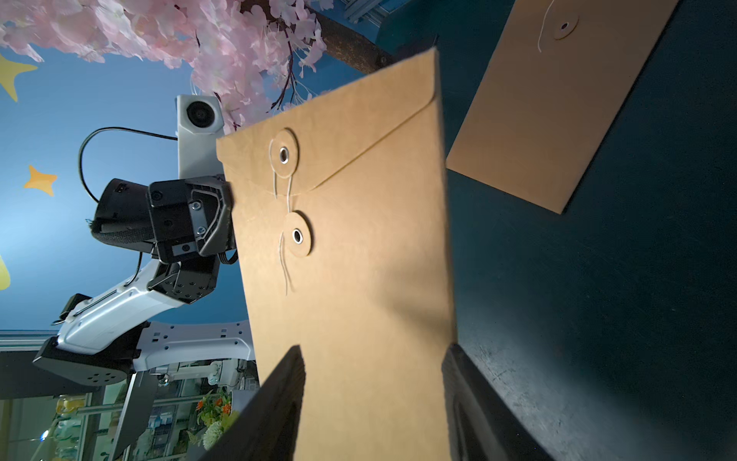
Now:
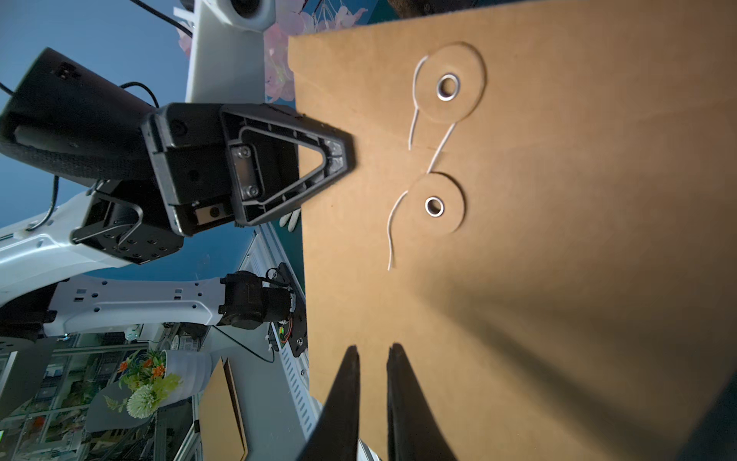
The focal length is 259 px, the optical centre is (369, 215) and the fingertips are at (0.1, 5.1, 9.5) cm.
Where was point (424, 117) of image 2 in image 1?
[278, 176]
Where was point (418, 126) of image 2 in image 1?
[277, 182]
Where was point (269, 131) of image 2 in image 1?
[207, 190]
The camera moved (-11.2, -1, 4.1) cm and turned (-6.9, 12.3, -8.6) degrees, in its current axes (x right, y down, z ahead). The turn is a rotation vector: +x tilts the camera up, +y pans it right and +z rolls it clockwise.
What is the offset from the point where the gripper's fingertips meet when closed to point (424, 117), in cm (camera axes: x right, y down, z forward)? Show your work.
In image 1: (278, 176)
Lens distortion: small
Corrected for the turn = (278, 176) rotated by (6.9, -12.3, 8.6) degrees = (216, 118)
Parallax in x = 216 - 424 = -208 px
Pixels from centre = 216 - 369 = -153 px
Depth = (focal length · move right - pixels from centre · move ahead) / parallax = (259 · (-11.2) - (-153) · 4.1) / (-208) = (-2900.8 - (-627.3)) / (-208) = -2273.5 / (-208) = 10.9 cm
Right of the camera ≈ 2.3 cm
Down from the camera ≈ -3.8 cm
From the fingertips = (right, down, depth) - fingertips = (2.3, -3.8, 10.9) - (0.1, 5.1, 9.5) = (2.2, -8.9, 1.4) cm
Is that point where the fingertips would close? no
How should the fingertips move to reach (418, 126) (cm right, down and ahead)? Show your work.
In image 1: (277, 182)
Lens distortion: small
Corrected for the turn = (277, 182) rotated by (6.9, -12.3, 8.6) degrees = (214, 124)
Parallax in x = 214 - 418 = -204 px
Pixels from centre = 214 - 369 = -155 px
Depth = (focal length · move right - pixels from centre · move ahead) / parallax = (259 · (-11.2) - (-155) · 4.1) / (-204) = (-2900.8 - (-635.5)) / (-204) = -2265.3 / (-204) = 11.1 cm
Right of the camera ≈ 2.1 cm
Down from the camera ≈ -3.6 cm
From the fingertips = (right, down, depth) - fingertips = (2.1, -3.6, 11.1) - (0.1, 5.1, 9.5) = (2.0, -8.7, 1.6) cm
Is that point where the fingertips would close? no
